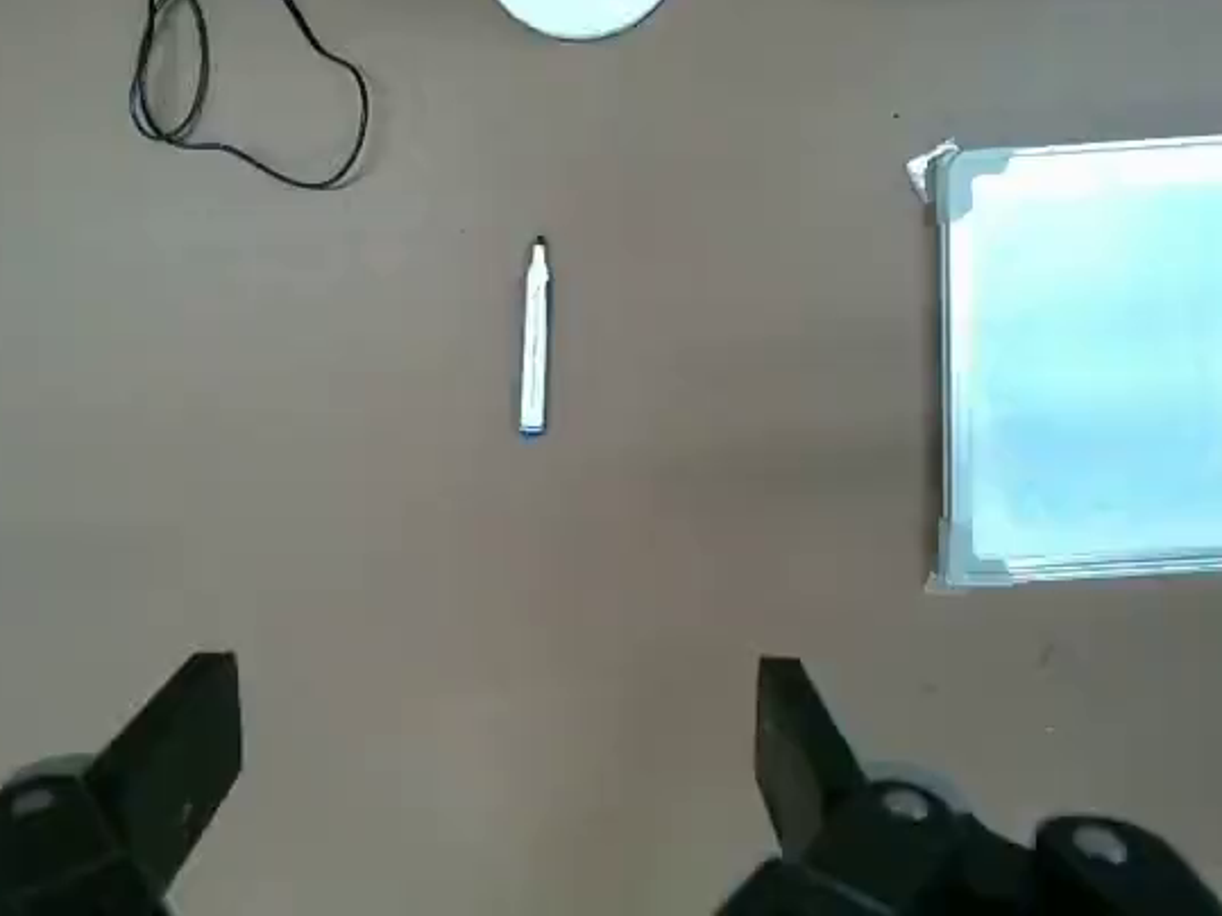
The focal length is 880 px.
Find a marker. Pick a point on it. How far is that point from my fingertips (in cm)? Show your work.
Where the fingertips would meet: at (503, 670), depth ≈ 15.6 cm
Marker: at (533, 338), depth ≈ 60.3 cm
Forward = object depth - fingertip depth = 60.3 - 15.6 = 44.7 cm
Right of the fingertips ≈ -0.3 cm
Down from the fingertips ≈ -8.2 cm
Total distance = √(forward² + right² + down²) = √(44.7² + (-0.3)² + (-8.2)²) = 45.4 cm
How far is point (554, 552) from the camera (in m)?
0.625
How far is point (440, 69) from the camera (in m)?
0.590
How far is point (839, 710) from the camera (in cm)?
63.1
